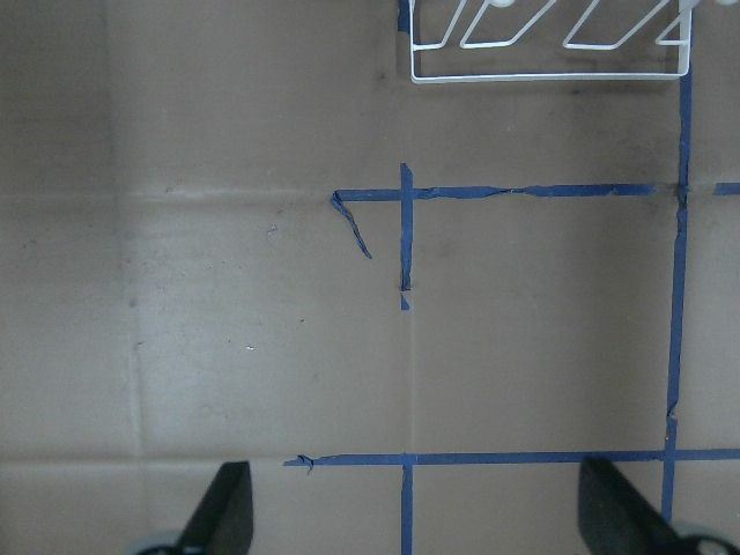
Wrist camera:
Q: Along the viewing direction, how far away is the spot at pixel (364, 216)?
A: 0.471 m.
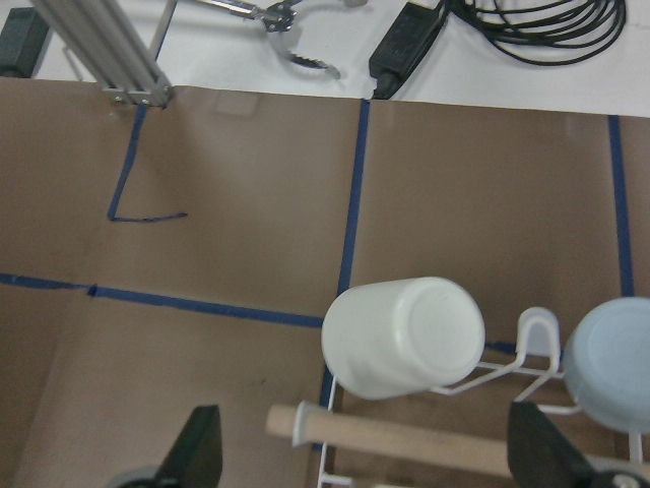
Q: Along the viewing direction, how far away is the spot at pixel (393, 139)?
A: 0.470 m.
